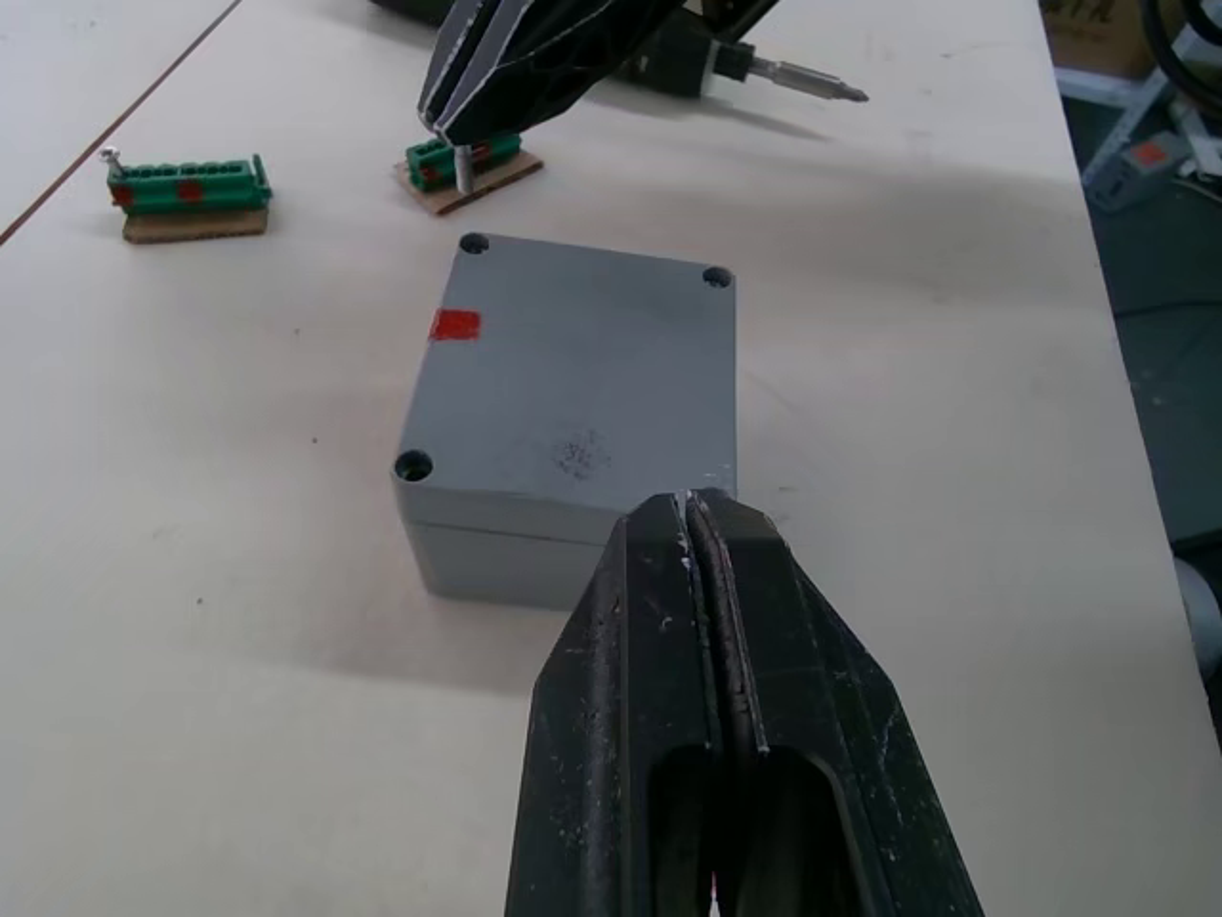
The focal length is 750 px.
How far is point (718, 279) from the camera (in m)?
0.188
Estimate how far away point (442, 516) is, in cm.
15.7
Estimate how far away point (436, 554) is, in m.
0.171
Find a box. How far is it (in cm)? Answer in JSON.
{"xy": [575, 396], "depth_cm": 16.2}
